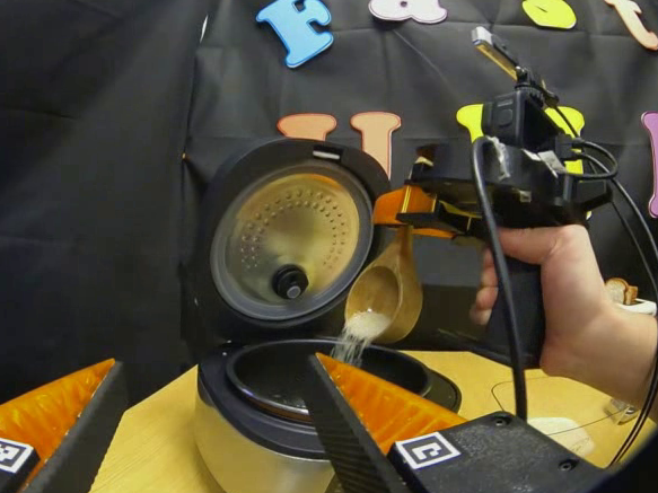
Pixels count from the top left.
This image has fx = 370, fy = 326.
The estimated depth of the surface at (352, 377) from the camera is 13.8cm.
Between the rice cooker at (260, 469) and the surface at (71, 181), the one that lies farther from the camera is the surface at (71, 181).
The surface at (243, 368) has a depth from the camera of 32.8cm.
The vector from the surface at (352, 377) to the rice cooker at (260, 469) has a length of 18.9cm.
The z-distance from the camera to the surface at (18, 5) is 38.3cm.
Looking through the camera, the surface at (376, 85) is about 82.6cm away.
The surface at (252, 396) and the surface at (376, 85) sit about 83.9cm from each other.
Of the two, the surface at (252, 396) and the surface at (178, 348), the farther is the surface at (178, 348).
